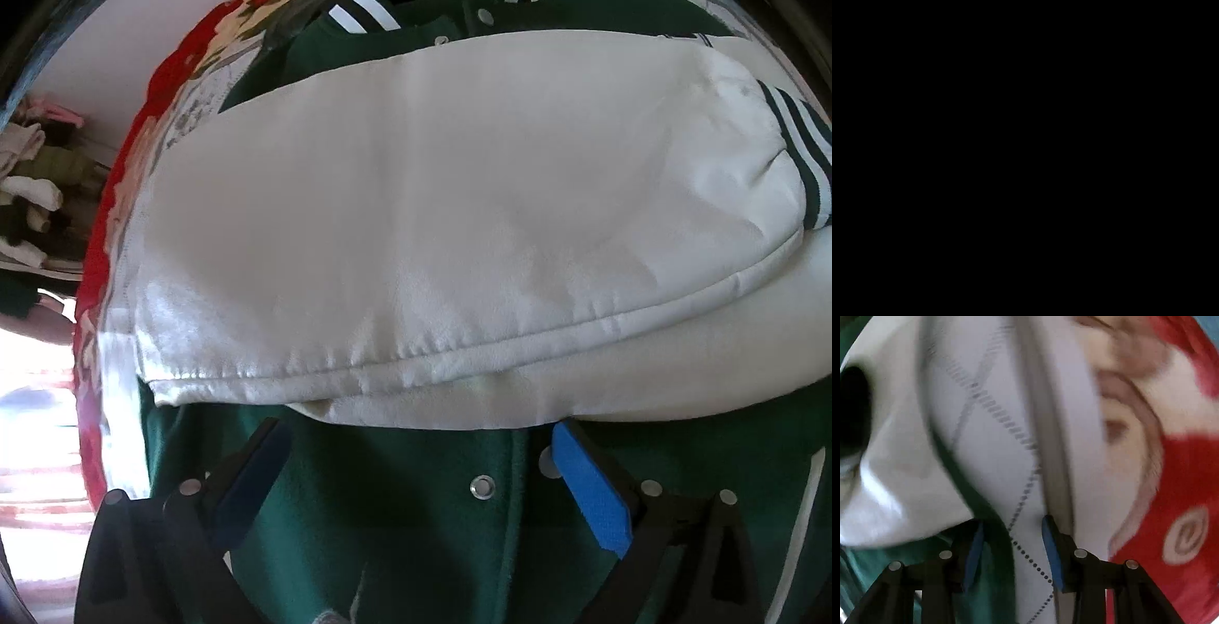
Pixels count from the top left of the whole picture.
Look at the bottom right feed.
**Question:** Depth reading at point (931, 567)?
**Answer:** 2.1 inches

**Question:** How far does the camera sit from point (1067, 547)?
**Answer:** 3.1 inches

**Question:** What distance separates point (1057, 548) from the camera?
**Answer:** 3.1 inches

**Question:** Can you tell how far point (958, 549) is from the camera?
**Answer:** 2.8 inches

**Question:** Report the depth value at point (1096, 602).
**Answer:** 1.7 inches

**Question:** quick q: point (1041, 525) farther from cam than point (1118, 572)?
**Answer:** yes

